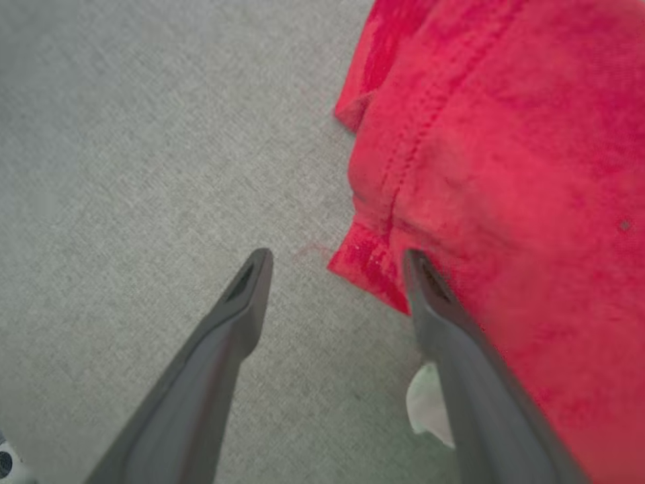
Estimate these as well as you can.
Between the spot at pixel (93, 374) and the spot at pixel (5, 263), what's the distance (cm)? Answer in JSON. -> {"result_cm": 7.2}
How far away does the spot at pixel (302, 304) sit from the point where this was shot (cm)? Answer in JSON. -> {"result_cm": 13.7}
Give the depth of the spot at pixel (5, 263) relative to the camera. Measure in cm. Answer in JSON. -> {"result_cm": 15.8}
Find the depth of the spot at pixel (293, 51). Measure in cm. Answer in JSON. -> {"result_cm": 15.6}
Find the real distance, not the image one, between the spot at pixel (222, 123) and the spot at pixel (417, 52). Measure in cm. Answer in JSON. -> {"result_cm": 10.0}
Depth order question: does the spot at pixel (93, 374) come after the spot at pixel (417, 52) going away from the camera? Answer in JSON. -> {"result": true}
